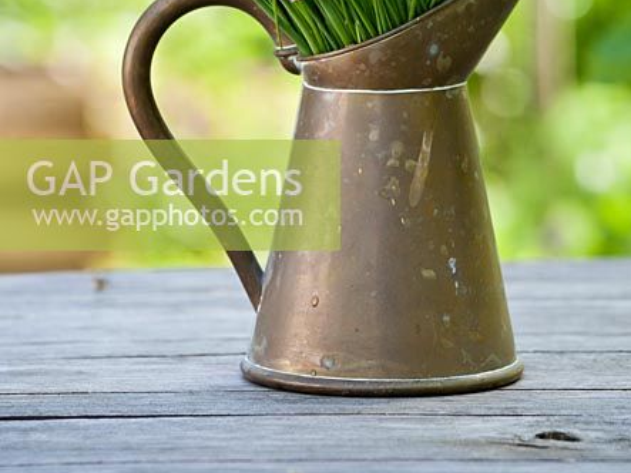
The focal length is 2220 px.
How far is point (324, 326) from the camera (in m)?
0.834
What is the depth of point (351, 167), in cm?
84.2
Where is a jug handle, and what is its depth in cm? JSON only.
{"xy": [148, 103], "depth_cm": 87.8}
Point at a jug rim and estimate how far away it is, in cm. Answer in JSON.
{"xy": [413, 19], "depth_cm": 83.1}
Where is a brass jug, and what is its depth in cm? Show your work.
Location: (389, 208)
Edge pixels: (351, 50), (410, 392)
Size in pixels = √((410 − 351)² + (392 − 50)²) = 347 px
Actual size ≈ 13.2 cm
Distance = focal length × actual size ÷ size in pixels = 2220 × 13.2 ÷ 347 = 84.4 cm
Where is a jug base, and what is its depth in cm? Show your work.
Location: (381, 382)
Edge pixels: (244, 376), (517, 379)
Size in pixels = √((517 − 244)² + (379 − 376)²) = 273 px
Actual size ≈ 10.4 cm
Distance = focal length × actual size ÷ size in pixels = 2220 × 10.4 ÷ 273 = 84.6 cm
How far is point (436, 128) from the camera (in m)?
0.847
